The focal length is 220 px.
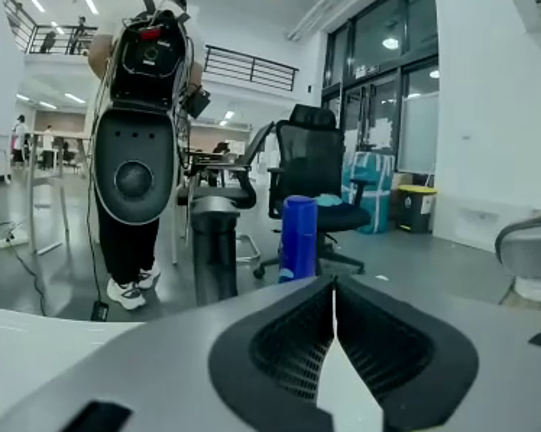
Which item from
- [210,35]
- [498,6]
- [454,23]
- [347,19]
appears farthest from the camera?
[210,35]

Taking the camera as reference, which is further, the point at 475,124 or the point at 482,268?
the point at 475,124

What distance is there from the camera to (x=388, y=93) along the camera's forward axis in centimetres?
293.3

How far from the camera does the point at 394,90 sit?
2.809 meters

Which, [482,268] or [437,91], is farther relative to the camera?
[437,91]

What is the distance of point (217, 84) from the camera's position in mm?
4929

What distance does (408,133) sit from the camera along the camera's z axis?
2.709 m

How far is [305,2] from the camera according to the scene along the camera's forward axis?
12.942 feet

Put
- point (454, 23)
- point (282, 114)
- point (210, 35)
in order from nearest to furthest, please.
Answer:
point (454, 23) < point (210, 35) < point (282, 114)

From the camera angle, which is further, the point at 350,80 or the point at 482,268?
the point at 350,80

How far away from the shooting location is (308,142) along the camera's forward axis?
143.0cm

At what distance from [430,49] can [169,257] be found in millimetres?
3886

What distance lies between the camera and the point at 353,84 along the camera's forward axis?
3.654 m

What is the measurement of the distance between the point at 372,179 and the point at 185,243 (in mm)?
1780

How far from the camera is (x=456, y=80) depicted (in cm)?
159.1

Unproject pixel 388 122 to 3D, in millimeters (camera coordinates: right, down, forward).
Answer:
(1907, -1529, 2999)

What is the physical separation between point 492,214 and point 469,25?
228.0 centimetres

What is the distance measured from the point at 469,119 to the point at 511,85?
0.590m

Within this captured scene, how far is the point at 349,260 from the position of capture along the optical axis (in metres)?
1.327

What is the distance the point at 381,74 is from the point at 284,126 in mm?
2973

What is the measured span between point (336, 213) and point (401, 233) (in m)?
1.530

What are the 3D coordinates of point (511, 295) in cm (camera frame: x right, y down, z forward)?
(151.4, 64.6, 90.0)

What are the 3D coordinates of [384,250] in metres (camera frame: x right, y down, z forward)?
(0.965, 0.336, 1.749)
